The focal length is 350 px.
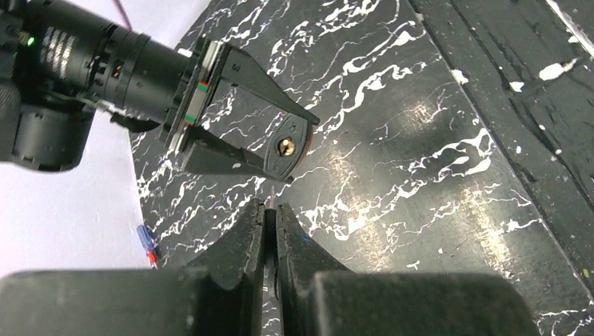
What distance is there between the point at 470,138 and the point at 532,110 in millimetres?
59

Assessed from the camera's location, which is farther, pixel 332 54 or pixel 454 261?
pixel 332 54

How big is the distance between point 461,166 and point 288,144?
22.6cm

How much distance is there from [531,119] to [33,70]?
16.61 inches

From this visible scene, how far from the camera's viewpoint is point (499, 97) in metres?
0.36

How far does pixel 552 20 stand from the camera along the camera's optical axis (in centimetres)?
33.8

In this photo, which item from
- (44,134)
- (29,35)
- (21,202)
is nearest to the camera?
(29,35)

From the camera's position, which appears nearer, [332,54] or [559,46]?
[559,46]

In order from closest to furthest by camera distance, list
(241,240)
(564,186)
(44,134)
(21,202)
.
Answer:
(241,240)
(44,134)
(564,186)
(21,202)

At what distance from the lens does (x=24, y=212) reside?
63.1cm

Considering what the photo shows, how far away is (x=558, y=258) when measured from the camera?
32.1cm

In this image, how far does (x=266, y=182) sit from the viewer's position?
552mm

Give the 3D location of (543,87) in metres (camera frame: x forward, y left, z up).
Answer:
(0.339, -0.234, 0.076)

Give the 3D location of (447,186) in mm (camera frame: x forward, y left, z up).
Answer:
(383, -162, -20)

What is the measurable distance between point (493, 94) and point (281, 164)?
0.843 feet

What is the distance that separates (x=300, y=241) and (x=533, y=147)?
335 millimetres

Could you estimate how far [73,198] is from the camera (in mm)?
711

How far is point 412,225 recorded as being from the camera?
1.321 feet

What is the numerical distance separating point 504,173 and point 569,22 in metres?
0.15

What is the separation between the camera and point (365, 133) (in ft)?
1.48

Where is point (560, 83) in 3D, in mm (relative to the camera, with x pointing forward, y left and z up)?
(331, -244, 78)

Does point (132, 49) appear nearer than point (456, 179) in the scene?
Yes

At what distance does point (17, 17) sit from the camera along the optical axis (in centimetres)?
18.5
